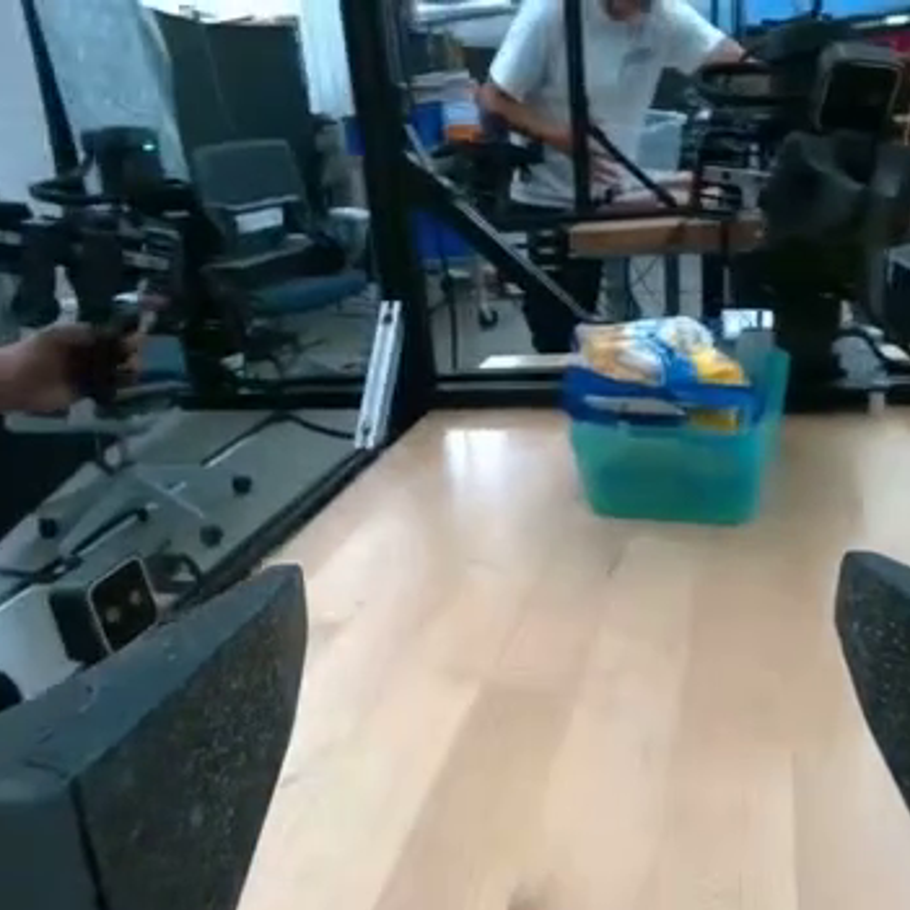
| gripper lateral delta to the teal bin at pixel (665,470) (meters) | right by 0.10 |
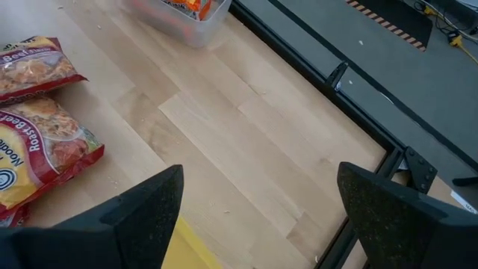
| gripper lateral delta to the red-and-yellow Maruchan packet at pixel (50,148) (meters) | left by 0.22 |
